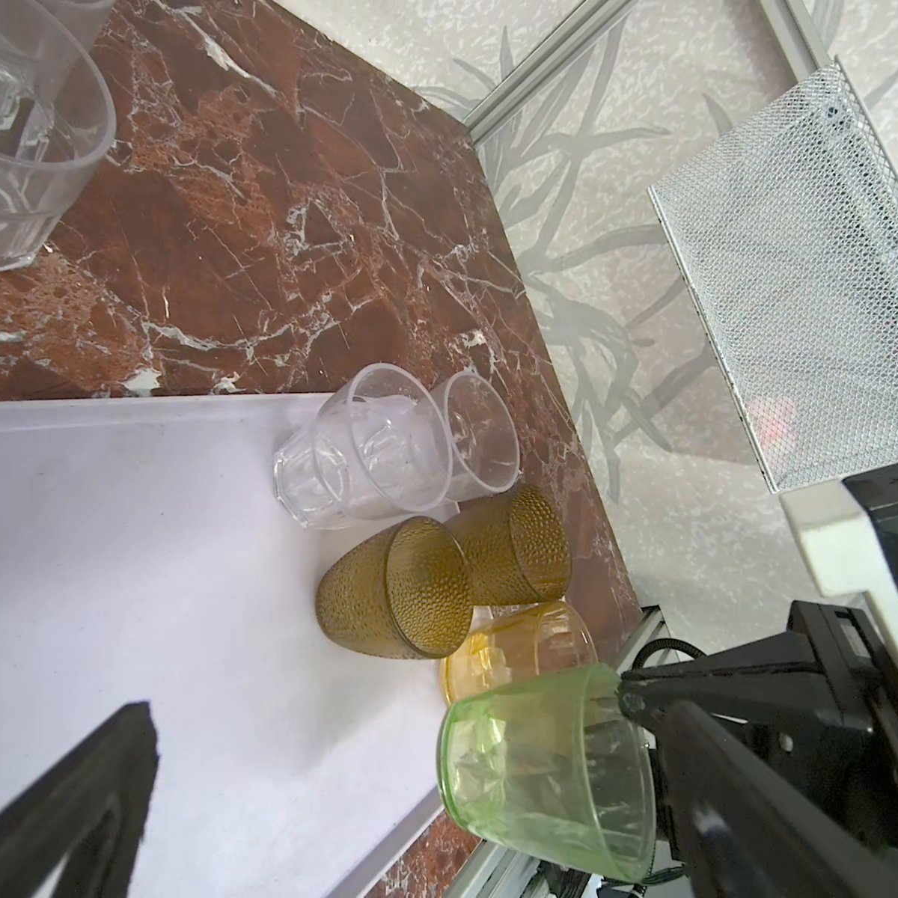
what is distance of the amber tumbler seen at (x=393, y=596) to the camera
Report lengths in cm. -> 26.1cm
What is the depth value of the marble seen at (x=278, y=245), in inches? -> 15.6in
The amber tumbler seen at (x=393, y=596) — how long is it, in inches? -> 3.6in
